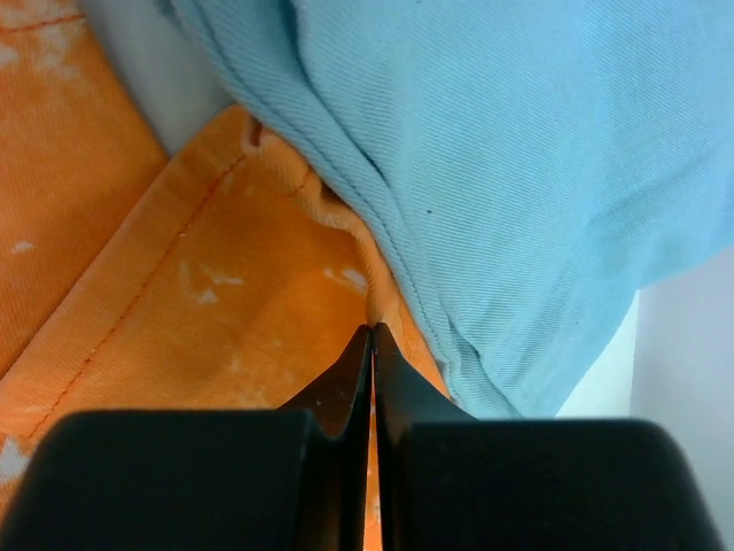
I need to know which of the spot at 687,210 and the spot at 290,53 is farther from the camera.
The spot at 687,210

I need to know which of the spot at 466,132 and the spot at 310,107 is farther from the camera.
The spot at 466,132

I need to know which of the spot at 73,103 and the spot at 443,110 is farther from the camera.
The spot at 443,110

Guess how far the spot at 325,150 is from the lens.
120 millimeters

Measure the spot at 687,210 to the spot at 290,53, straight line.
248 millimeters

